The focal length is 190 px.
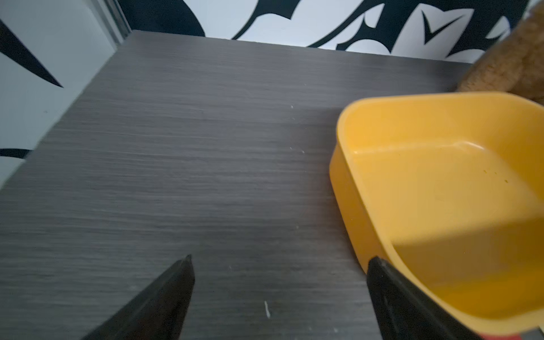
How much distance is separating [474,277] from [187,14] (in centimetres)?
53.3

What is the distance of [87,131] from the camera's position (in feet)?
0.725

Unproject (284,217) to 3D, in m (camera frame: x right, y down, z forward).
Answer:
(0.008, 0.047, 0.180)

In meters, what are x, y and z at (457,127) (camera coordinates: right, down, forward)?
(0.219, -0.041, 0.229)

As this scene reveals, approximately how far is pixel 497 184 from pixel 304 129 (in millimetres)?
232

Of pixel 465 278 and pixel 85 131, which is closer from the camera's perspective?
pixel 465 278

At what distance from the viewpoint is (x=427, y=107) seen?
0.201m

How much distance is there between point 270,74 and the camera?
1.032 feet

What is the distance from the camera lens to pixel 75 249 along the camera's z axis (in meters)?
0.153

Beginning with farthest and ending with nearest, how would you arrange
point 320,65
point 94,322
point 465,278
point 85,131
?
point 320,65 → point 85,131 → point 465,278 → point 94,322

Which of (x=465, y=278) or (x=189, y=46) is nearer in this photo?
(x=465, y=278)

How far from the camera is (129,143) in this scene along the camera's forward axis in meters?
0.215

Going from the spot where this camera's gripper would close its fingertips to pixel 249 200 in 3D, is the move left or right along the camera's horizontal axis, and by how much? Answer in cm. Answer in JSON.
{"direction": "left", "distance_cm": 2.6}

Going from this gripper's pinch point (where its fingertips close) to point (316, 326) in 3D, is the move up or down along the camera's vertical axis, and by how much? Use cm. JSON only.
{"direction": "down", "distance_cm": 6.0}

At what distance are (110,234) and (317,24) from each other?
1.432 ft

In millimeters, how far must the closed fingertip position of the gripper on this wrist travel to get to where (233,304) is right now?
73

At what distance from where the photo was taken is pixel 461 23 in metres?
0.366

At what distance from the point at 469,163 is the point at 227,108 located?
1.034 ft

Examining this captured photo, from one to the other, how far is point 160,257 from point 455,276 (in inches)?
9.77

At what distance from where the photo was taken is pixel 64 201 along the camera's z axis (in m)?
0.173

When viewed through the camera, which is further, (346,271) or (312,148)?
(312,148)

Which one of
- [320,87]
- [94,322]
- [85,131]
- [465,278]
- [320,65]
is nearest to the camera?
[94,322]

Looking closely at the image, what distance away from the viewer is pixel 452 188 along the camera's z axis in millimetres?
212

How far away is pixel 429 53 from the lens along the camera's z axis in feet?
1.329

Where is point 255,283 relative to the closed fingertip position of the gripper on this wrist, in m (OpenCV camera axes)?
(-0.016, 0.037, 0.054)

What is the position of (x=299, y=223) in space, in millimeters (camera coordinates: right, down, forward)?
(22, 52, 178)

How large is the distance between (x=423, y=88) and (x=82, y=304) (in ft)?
1.615
